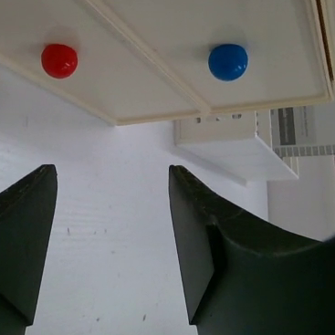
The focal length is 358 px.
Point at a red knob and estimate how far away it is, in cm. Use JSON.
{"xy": [58, 60], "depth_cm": 18.3}
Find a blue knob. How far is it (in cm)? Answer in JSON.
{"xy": [228, 62], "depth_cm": 17.2}
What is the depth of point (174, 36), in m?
0.167
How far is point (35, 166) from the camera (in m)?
0.221
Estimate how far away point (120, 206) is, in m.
0.298
